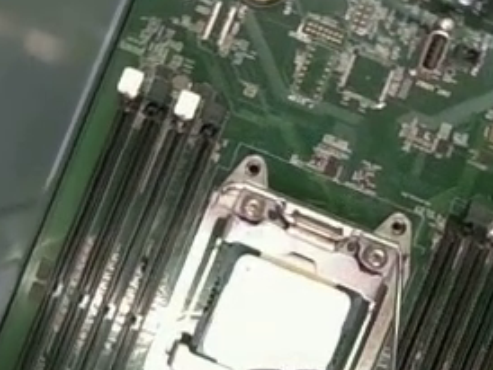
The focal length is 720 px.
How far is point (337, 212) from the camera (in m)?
0.256
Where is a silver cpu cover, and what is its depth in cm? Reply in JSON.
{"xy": [288, 290], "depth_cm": 24.8}
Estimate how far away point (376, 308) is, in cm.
25.2
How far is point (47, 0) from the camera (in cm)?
18.3
